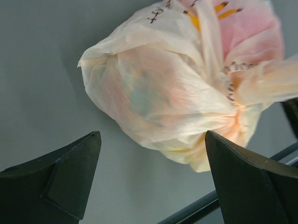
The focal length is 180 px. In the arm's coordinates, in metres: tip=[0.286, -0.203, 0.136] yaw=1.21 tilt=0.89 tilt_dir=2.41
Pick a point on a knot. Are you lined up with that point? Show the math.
Knot: pixel (234, 106)
Where the gripper would land if it went straight down: (135, 128)
Error right in the picture ≈ 0.094 m
Error up in the picture ≈ 0.023 m
Picture right, in the arm's axes = (cos(yaw), sin(yaw)) = (cos(1.21), sin(1.21)) = (0.353, 0.936)
Picture up, in the arm's axes = (-sin(yaw), cos(yaw)) = (-0.936, 0.353)
Move = error right × picture right + error up × picture up = 0.094 × (0.353, 0.936) + 0.023 × (-0.936, 0.353) = (0.012, 0.096) m
New position = tip + move = (0.286, -0.203) + (0.012, 0.096) = (0.298, -0.107) m
Distance to move = √(0.012² + 0.096²) = 0.097 m
Lined up (within 0.02 m)? 0.097 ≥ 0.02, so no
